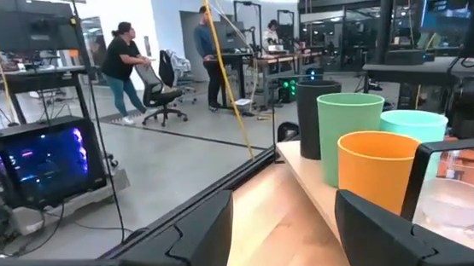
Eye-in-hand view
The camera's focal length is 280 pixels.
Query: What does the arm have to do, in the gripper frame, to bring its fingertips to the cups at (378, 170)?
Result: Right: 9.5 centimetres, down: 4.0 centimetres, forward: 12.9 centimetres.
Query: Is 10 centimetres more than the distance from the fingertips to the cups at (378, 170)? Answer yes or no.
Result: No.
